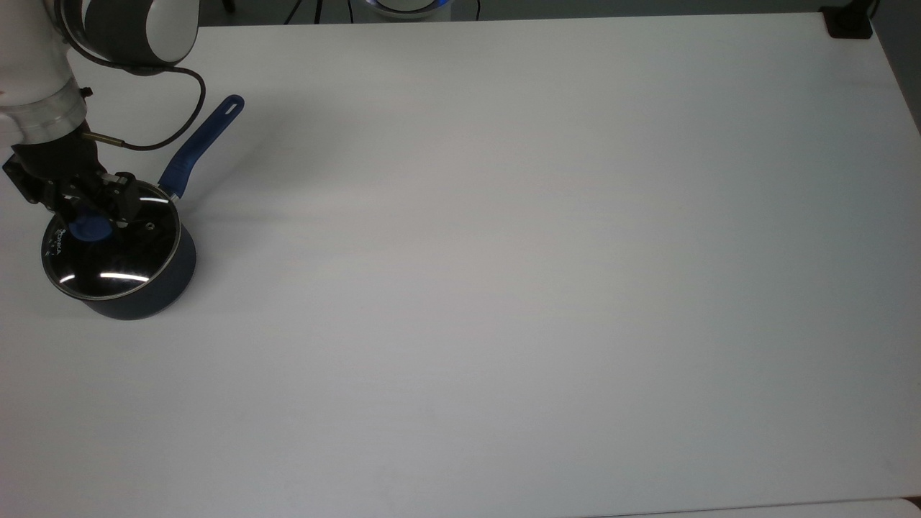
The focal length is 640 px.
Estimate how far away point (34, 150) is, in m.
0.637
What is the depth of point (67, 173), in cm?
67.0
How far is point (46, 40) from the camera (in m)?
0.575
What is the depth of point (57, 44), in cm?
61.1
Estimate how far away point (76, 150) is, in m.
0.662
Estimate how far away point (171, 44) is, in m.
0.591
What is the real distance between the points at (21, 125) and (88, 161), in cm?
8.4
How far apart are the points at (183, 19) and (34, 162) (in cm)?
22.2
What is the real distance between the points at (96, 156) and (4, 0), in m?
0.196
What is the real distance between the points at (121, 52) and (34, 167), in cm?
17.9
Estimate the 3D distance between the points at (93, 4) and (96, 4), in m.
0.003
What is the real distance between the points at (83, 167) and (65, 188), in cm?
6.1
